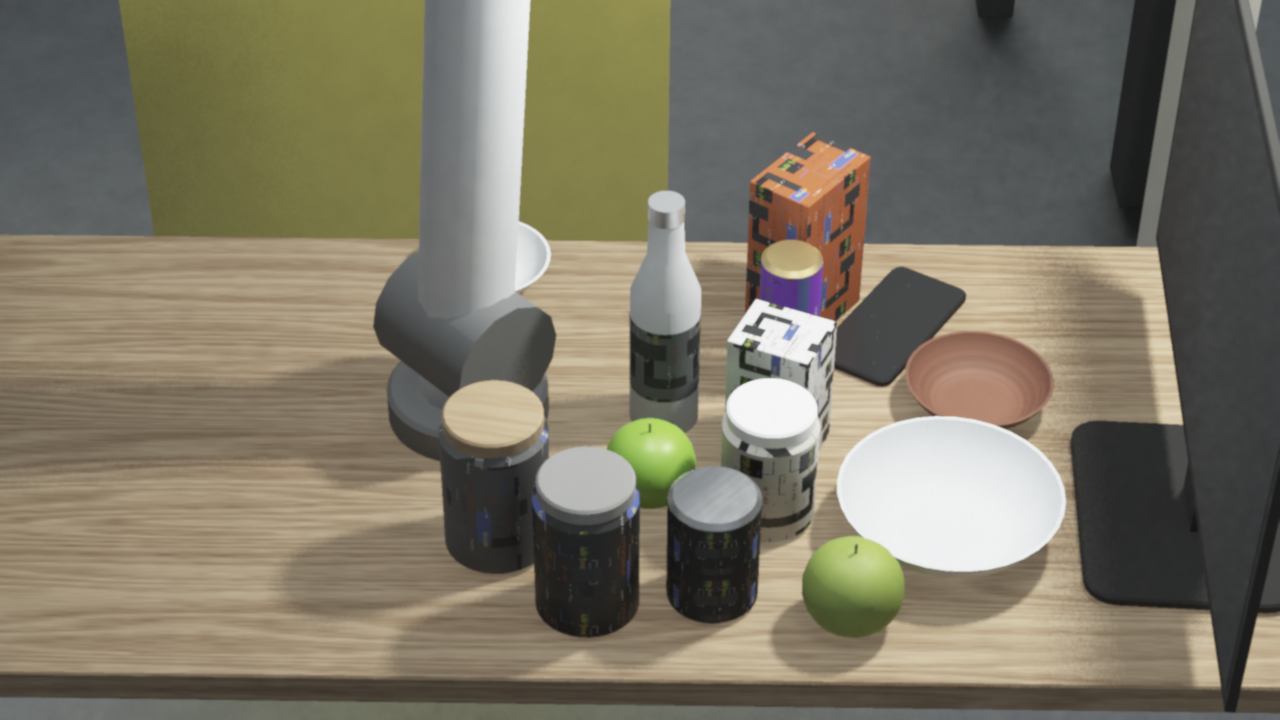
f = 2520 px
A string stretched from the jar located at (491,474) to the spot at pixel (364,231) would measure 1.51 meters.
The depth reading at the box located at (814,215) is 2.18 meters.
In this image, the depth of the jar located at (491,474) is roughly 1.97 meters.
